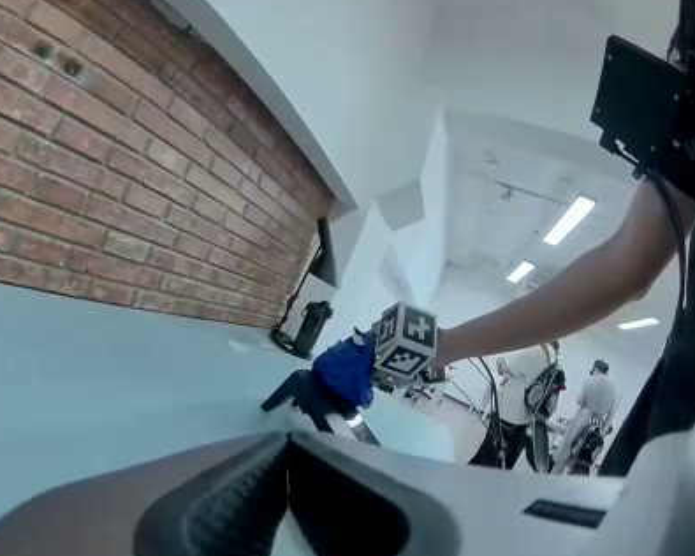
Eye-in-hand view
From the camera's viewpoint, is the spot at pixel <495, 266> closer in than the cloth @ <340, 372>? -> no
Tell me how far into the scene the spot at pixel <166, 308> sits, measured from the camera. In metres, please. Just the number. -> 0.621
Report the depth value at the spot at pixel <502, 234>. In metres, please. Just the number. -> 5.026
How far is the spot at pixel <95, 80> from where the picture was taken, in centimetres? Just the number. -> 30.5
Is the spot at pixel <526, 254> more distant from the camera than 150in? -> yes
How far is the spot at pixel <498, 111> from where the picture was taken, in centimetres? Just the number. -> 131.4
